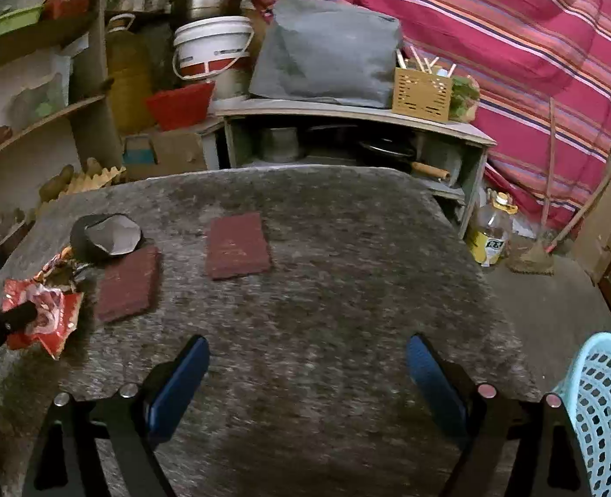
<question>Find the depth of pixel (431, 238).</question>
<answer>about 0.260 meters</answer>
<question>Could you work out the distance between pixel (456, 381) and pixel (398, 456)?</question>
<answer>about 0.081 meters</answer>
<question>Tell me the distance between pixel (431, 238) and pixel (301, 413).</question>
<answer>about 0.211 meters</answer>
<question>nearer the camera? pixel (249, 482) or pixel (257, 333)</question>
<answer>pixel (249, 482)</answer>
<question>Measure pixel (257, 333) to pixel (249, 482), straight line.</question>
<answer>about 0.105 meters</answer>
